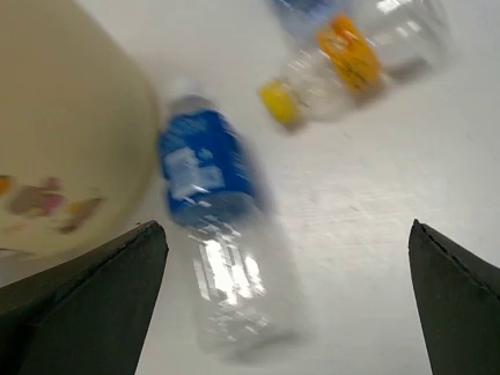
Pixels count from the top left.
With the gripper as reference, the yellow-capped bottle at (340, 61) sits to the right.
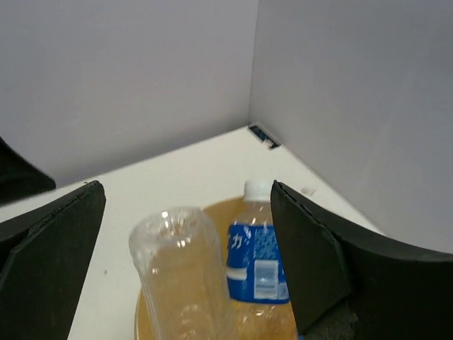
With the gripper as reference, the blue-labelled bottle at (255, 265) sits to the right.
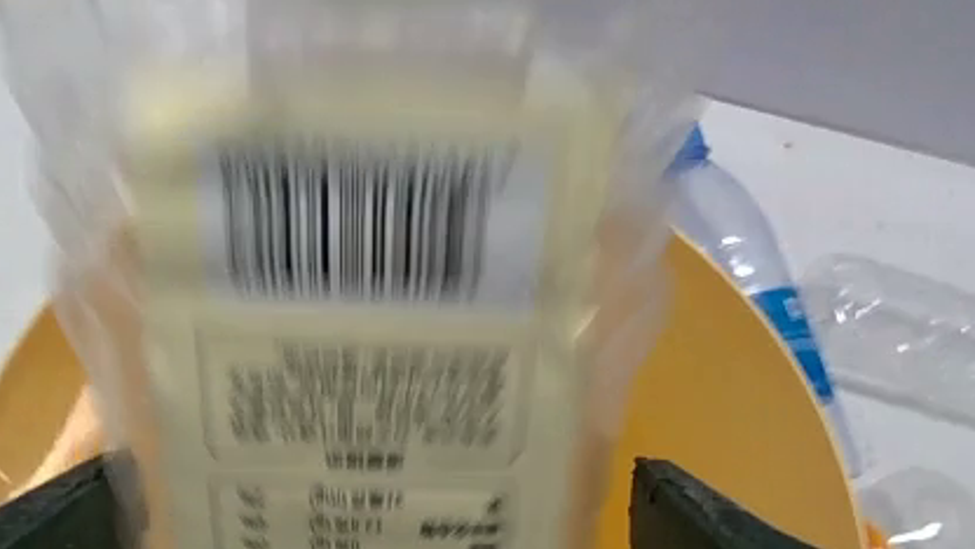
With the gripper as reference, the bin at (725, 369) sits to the right.
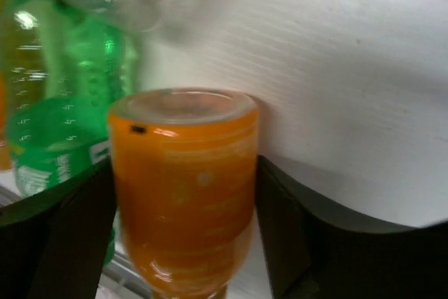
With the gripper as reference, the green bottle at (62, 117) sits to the left.
